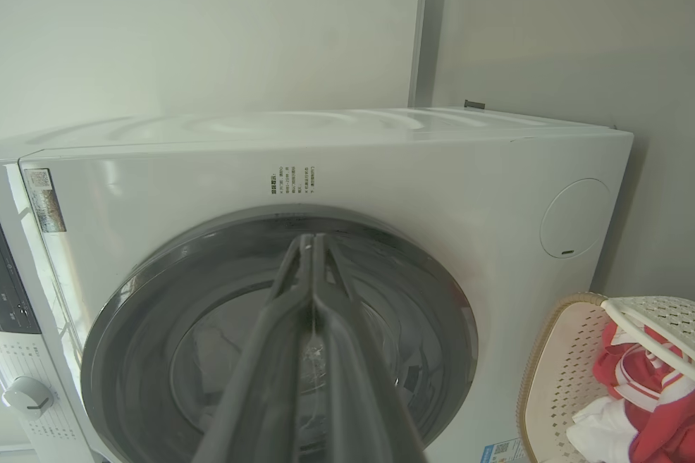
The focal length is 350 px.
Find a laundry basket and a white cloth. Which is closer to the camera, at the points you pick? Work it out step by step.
Laundry basket: pixel (549, 404), depth ≈ 48.2 cm
White cloth: pixel (602, 433), depth ≈ 39.8 cm
Compare the depths: 39.8 < 48.2
Answer: white cloth
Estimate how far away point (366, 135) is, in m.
0.416
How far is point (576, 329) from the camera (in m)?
0.430
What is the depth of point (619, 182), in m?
0.447
